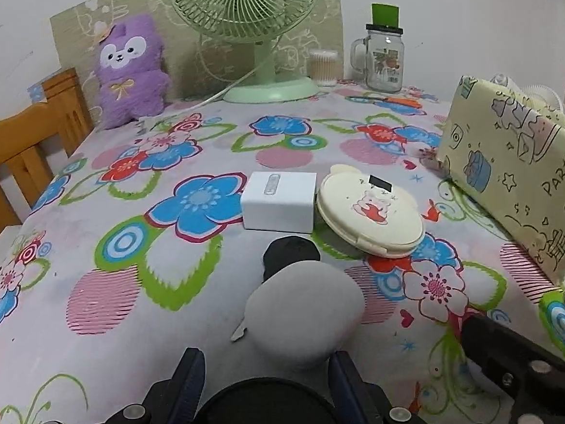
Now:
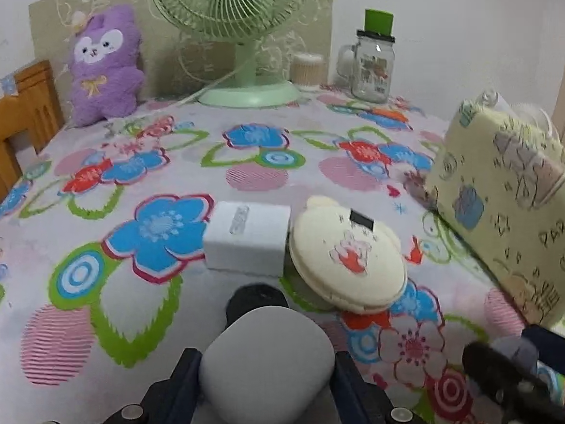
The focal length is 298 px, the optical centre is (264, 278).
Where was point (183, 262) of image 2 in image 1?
[222, 225]
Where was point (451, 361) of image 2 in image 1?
[471, 301]
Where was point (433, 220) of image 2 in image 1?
[447, 188]
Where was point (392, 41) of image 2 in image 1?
[400, 32]
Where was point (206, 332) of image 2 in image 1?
[246, 275]
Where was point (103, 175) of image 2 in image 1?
[140, 164]
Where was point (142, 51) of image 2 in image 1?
[165, 56]
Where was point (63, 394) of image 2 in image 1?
[108, 340]
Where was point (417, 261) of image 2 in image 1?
[434, 219]
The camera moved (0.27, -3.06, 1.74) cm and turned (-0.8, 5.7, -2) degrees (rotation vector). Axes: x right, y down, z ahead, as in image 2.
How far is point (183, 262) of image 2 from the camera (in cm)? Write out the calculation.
Match in image 1: (222, 225)
Lens distortion: small
Corrected for the turn = (222, 225) rotated by (0.8, -5.7, 2) degrees = (193, 218)
Shift in y = 218 - 262 = -44 px
Pixels from centre = 218 - 278 = -60 px
Depth = (focal length * move down - pixels from centre * move ahead) / shift = (298 * (-3.06) - (-60) * 1.74) / (-44) = (-911.88 - (-104.4)) / (-44) = -807.48 / (-44) = 18.4 cm
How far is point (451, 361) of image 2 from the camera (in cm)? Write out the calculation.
Match in image 1: (471, 301)
Lens distortion: too large to triangulate
Depth by eye ~ 13.4 cm
